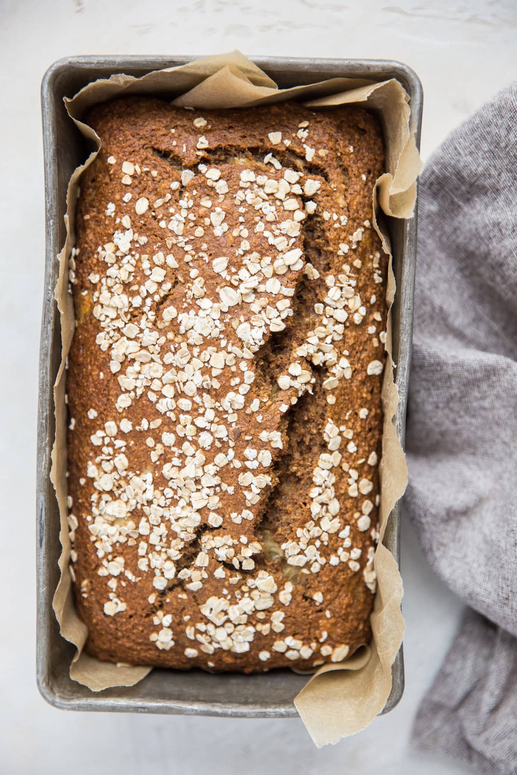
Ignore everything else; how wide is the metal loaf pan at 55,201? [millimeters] approximately 128mm
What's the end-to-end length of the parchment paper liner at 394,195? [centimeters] approximately 24.7cm
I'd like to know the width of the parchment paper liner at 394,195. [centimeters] approximately 11.9cm
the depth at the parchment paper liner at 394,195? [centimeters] approximately 35.6cm
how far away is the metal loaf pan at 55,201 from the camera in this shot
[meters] approximately 0.353m
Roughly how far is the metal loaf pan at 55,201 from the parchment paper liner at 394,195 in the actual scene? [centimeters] approximately 11.8cm
